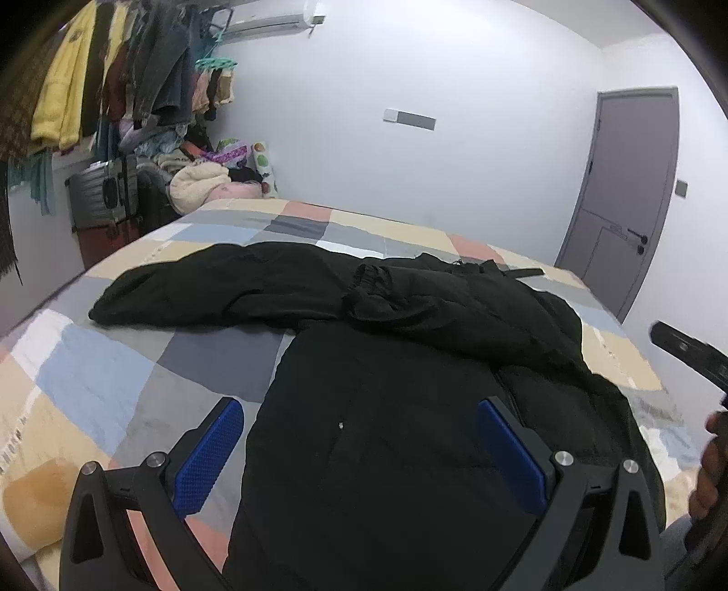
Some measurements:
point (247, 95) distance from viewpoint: 1.5 m
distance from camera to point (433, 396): 0.3 m
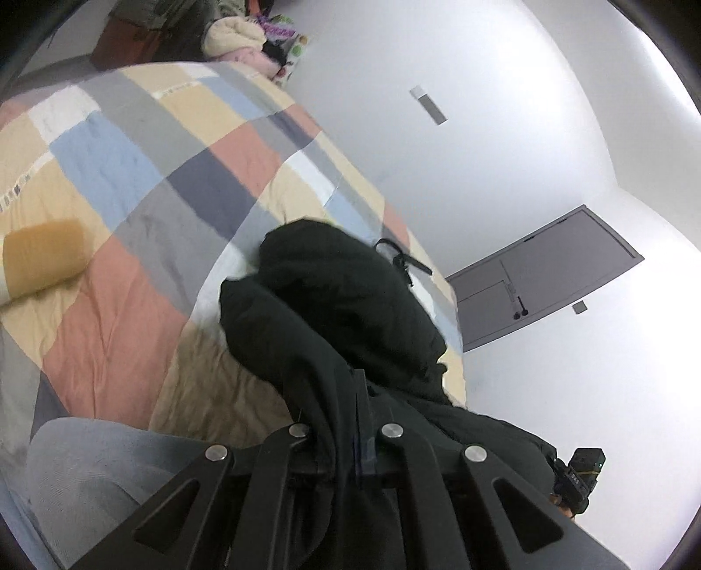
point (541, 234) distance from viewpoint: 1.9 m
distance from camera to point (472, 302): 2.0 m
